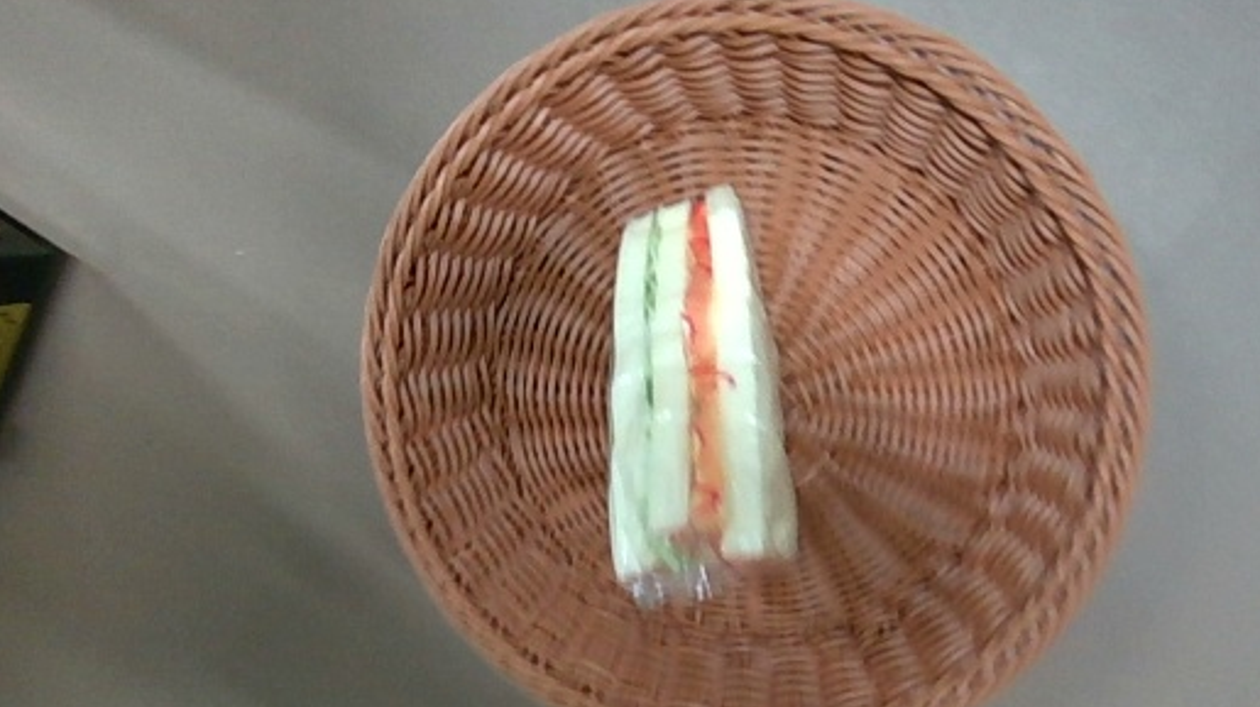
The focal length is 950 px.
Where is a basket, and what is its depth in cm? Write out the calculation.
Location: (987, 353)
Endpoints: (386, 240), (1123, 511)
Span in the image = √((1123 - 386)² + (511 - 240)²) = 785 px
True span ≈ 28.8 cm
Depth = focal length · true span / span in the image = 950 · 28.8 / 785 = 34.9 cm
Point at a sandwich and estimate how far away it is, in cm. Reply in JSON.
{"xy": [698, 402], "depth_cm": 31.6}
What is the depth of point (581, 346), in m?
0.390
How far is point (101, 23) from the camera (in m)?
0.389
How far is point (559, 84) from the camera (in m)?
0.332
